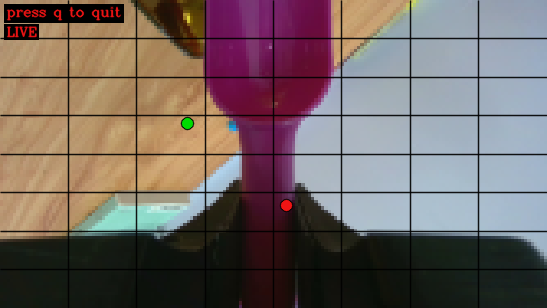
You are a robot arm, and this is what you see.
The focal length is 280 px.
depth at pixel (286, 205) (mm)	107
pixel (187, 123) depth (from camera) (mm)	313
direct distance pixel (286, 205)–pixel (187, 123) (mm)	235
